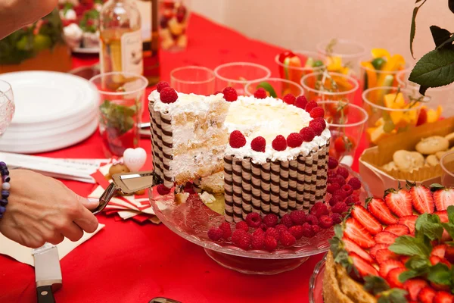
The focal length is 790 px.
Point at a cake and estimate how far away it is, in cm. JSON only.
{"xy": [244, 166], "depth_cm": 94.4}
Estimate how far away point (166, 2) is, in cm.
170.8
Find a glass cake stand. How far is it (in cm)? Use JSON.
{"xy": [228, 253], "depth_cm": 91.3}
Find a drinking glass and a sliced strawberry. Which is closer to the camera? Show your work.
Drinking glass: pixel (119, 110), depth: about 118.5 cm
Sliced strawberry: pixel (366, 220), depth: about 87.7 cm
Depths: 87.7 < 118.5
Closer: sliced strawberry
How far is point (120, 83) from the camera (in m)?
1.250
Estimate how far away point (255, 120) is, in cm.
102.3
